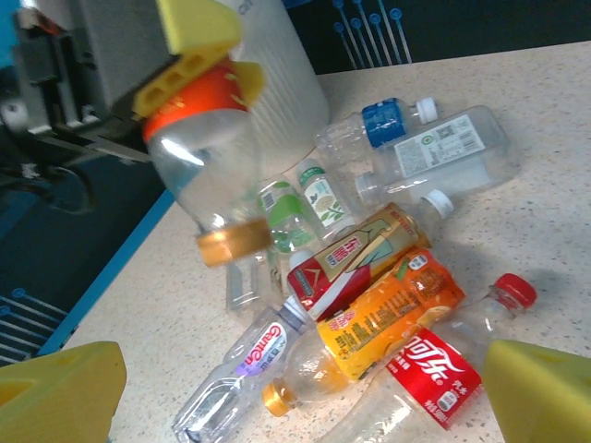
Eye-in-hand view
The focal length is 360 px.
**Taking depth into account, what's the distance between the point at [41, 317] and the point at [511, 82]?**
My estimate is 87.1 cm.

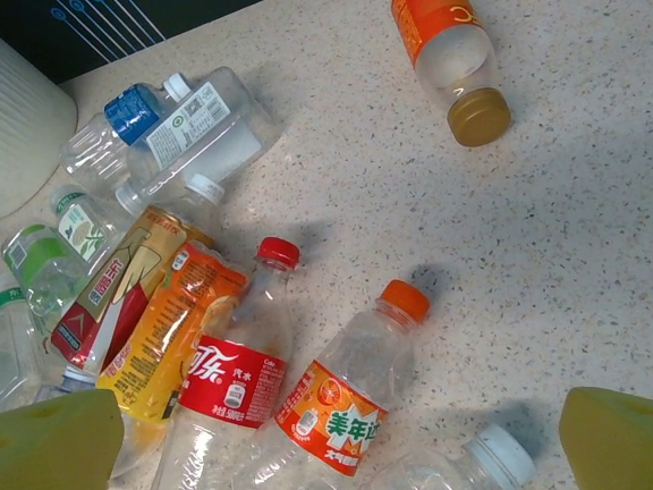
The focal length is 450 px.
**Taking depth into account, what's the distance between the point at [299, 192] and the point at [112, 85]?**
My estimate is 40.7 cm.

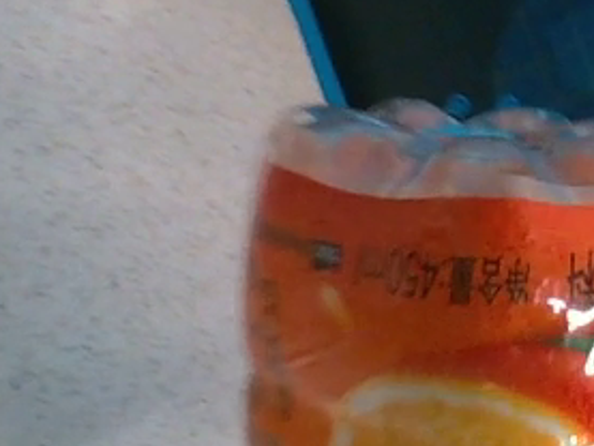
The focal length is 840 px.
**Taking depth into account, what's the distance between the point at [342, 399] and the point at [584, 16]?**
My estimate is 62.4 cm.

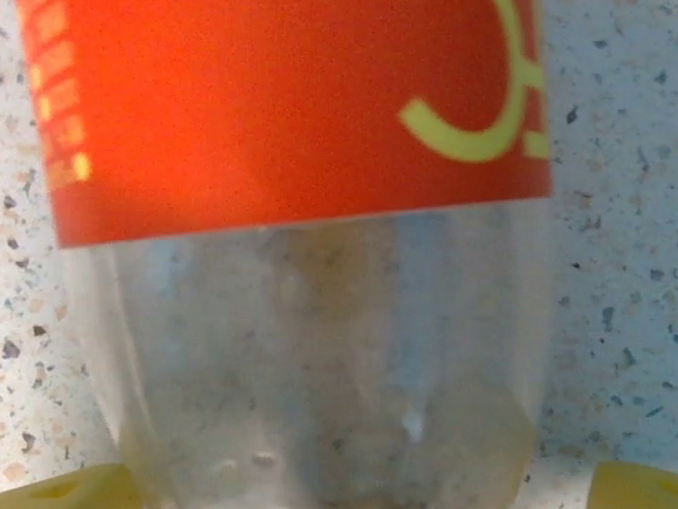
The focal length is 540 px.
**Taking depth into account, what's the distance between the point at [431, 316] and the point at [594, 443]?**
My estimate is 4.6 cm.

